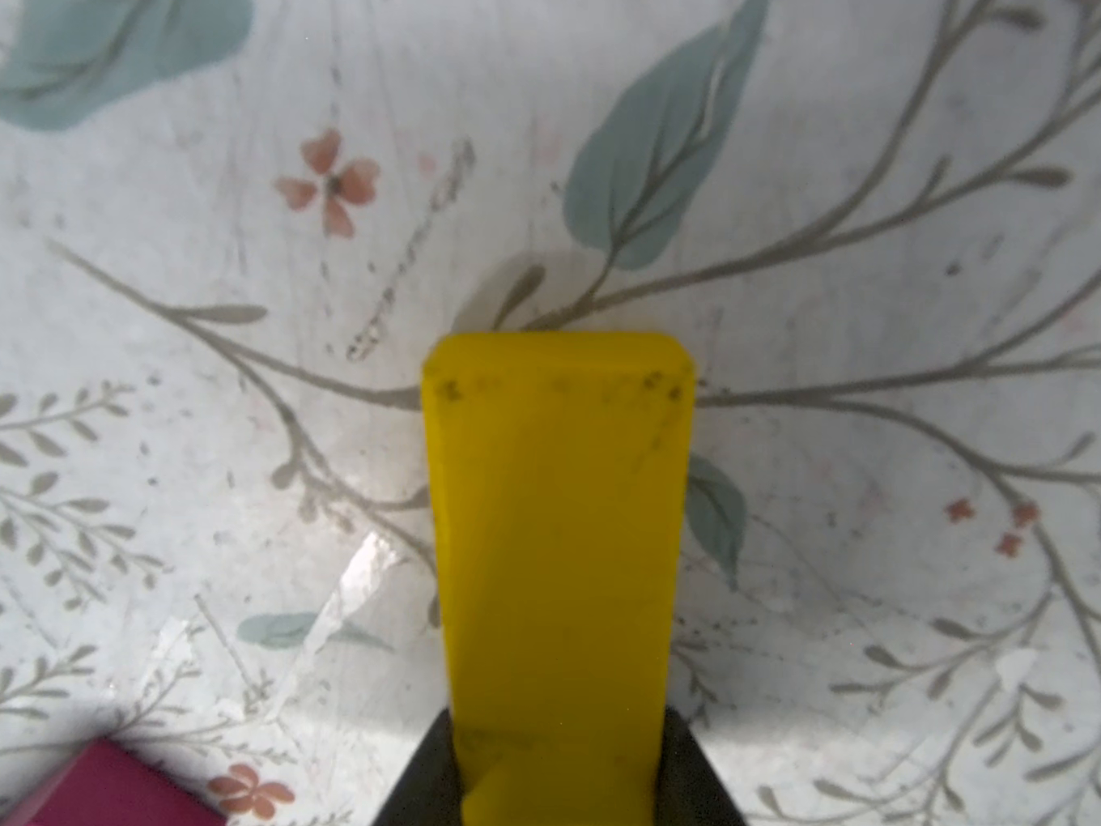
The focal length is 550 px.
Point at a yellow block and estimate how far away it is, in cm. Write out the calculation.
Pixel: (553, 764)
Opposite edges: (444, 628), (670, 628)
Apparent size = 670 - 444 = 226 px
Actual size ≈ 3.0 cm
Distance = focal length · actual size / apparent size = 550 · 3.0 / 226 = 7.3 cm
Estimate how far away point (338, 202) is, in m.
0.065
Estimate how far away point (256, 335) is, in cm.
7.0
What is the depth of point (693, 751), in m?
0.081
